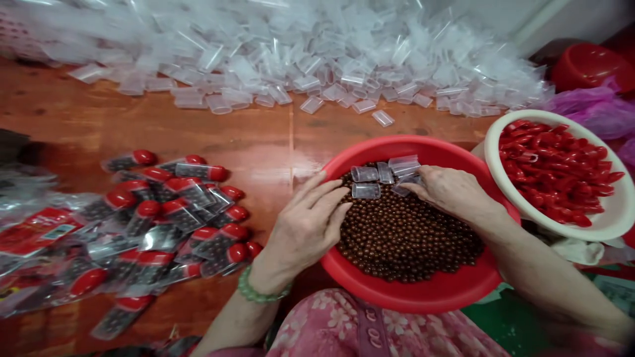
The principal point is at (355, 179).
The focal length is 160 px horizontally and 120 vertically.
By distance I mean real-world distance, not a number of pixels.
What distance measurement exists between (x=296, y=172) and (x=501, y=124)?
416mm

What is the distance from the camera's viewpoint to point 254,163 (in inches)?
13.29

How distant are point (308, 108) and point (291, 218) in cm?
36.3

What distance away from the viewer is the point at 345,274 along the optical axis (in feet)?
0.65

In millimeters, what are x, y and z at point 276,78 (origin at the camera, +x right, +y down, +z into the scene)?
(-182, -312, 370)

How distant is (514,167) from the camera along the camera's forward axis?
0.33m

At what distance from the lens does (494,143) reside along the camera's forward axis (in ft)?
0.92

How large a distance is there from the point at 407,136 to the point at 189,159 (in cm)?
40.7

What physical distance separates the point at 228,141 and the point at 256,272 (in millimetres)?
337

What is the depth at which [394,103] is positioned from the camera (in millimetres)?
436

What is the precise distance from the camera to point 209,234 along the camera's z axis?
0.27 metres

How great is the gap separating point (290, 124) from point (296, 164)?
13.5 cm

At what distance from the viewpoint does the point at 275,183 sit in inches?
13.02

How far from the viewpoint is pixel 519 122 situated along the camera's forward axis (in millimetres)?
334

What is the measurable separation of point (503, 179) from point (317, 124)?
39.0cm

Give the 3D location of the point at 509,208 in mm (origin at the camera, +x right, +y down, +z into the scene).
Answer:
(254, 61, 261)

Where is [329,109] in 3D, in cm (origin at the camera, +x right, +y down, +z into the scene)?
(-6.1, -23.1, 39.5)

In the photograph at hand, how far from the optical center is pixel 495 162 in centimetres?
26.7
